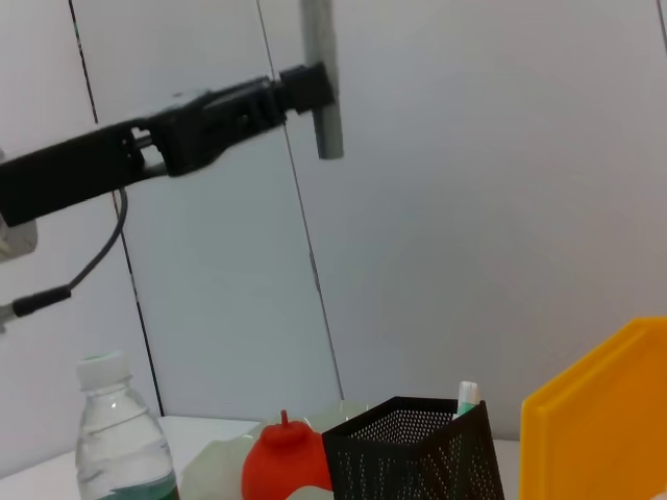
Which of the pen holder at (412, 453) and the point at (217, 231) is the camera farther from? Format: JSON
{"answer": "point at (217, 231)"}
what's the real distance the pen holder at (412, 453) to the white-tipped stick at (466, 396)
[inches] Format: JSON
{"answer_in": 2.3}
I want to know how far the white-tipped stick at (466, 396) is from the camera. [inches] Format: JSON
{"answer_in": 14.5}
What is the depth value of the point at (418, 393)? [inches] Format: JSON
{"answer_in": 26.3}
